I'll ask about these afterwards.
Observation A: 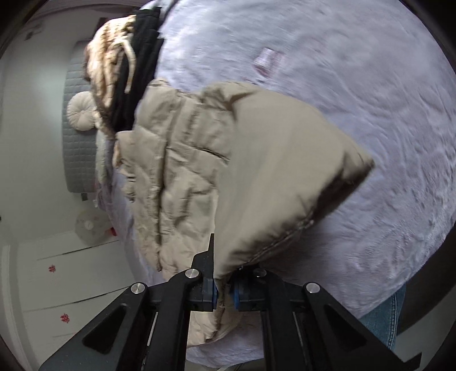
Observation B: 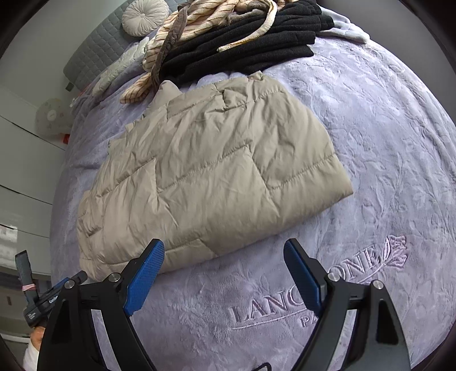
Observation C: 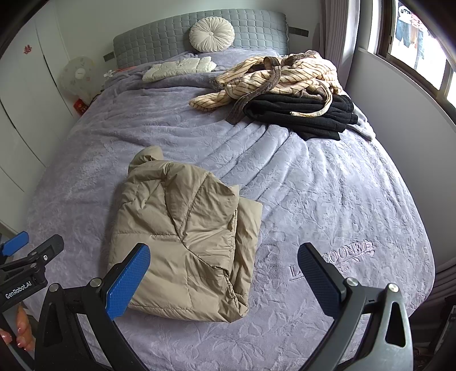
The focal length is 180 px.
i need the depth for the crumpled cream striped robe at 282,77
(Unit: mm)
Somewhere near 475 mm.
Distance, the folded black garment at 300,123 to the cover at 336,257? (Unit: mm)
It's about 417 mm.
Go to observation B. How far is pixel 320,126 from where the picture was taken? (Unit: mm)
Somewhere near 154 mm.
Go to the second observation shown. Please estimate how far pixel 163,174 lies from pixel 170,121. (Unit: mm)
84 mm
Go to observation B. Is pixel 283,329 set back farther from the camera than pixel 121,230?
No.
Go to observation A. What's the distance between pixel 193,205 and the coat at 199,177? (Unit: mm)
Approximately 44 mm.
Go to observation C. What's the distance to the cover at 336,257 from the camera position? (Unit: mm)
I'd estimate 302 mm.
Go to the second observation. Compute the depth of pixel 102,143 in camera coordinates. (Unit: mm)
Depth: 535 mm.
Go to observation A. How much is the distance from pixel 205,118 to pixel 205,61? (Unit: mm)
Somewhere around 124 mm.
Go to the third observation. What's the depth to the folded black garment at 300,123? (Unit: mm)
Roughly 497 mm from the viewpoint.
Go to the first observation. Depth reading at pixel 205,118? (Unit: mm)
Somewhere near 202 mm.
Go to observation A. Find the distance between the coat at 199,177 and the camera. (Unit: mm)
The coat at 199,177 sits about 226 mm away.
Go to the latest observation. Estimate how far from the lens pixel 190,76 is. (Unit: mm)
798 mm or so.
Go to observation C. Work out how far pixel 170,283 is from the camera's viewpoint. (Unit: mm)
About 248 mm from the camera.
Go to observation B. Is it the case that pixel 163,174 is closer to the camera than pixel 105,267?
Yes.
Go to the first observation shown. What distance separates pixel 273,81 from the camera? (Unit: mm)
157 mm or so.
